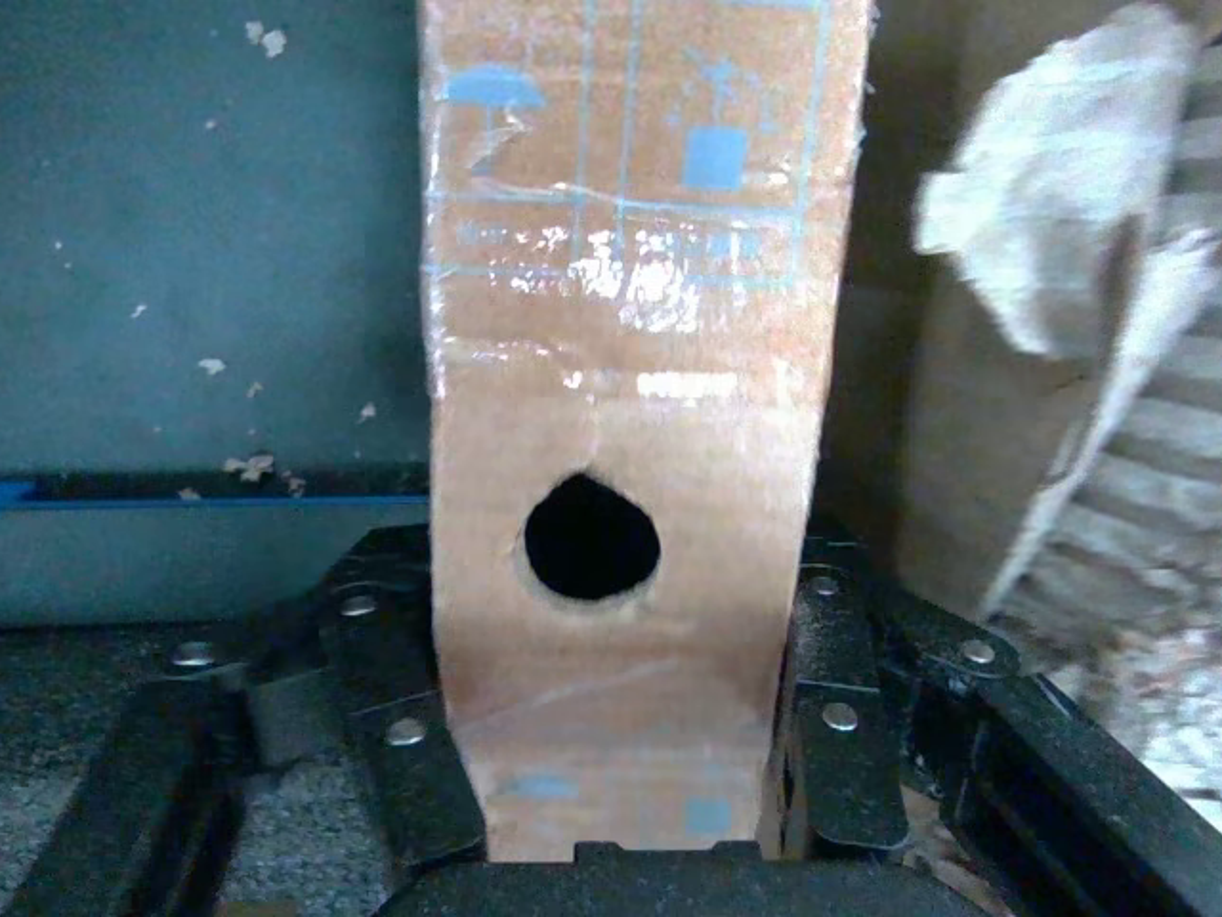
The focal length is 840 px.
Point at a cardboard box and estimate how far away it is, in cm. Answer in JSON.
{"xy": [632, 383], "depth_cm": 9.8}
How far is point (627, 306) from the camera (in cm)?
9.6
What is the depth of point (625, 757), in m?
0.114
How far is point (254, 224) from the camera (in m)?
0.224
